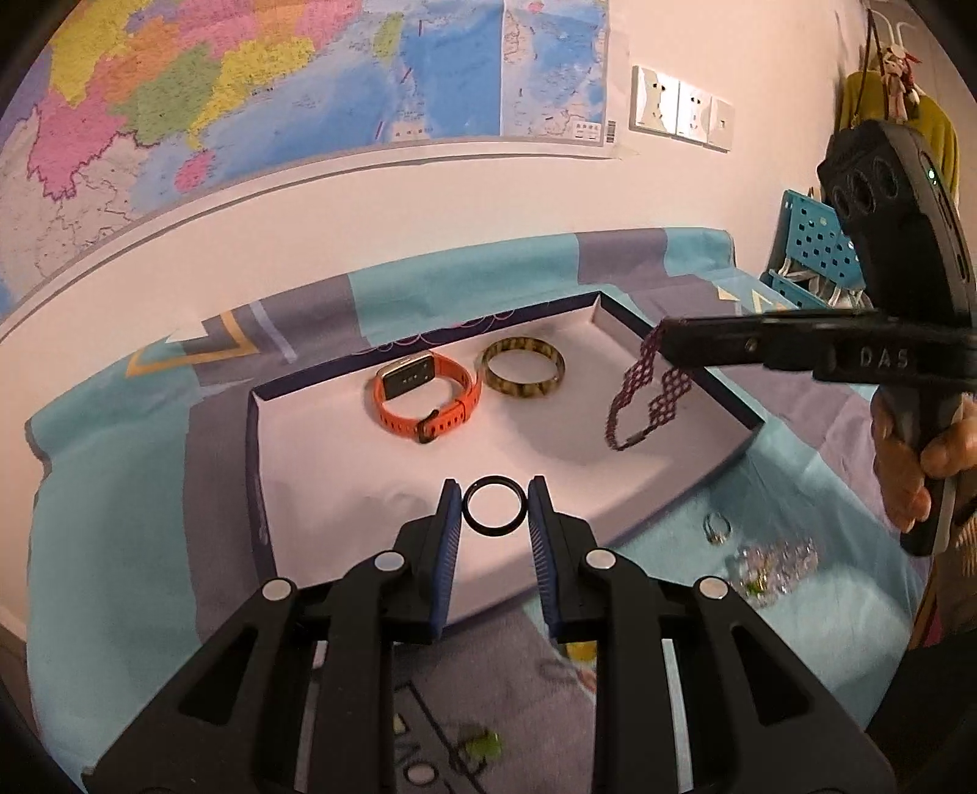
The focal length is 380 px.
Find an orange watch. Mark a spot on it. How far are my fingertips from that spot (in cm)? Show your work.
Where the fingertips would meet: at (491, 492), depth ≈ 13.1 cm
Orange watch: at (408, 373), depth ≈ 25.0 cm
Ahead = object depth - fingertip depth = 25.0 - 13.1 = 11.9 cm
Right of the fingertips ≈ -5.6 cm
Down from the fingertips ≈ -4.9 cm
Distance = √(ahead² + right² + down²) = √(11.9² + (-5.6)² + (-4.9)²) = 14.0 cm
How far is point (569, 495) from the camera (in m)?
0.202
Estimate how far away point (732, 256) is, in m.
0.538
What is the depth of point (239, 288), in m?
0.268
